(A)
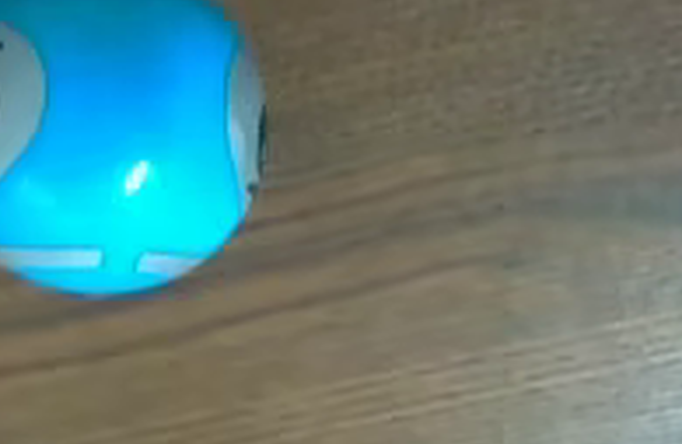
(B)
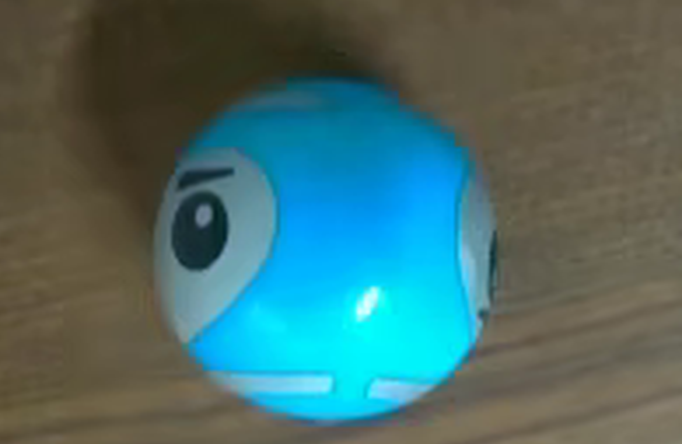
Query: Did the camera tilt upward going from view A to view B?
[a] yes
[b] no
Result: [a]
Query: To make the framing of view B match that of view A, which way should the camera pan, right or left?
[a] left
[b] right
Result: [b]
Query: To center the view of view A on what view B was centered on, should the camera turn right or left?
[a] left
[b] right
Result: [a]
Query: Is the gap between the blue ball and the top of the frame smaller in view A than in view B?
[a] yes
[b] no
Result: [a]
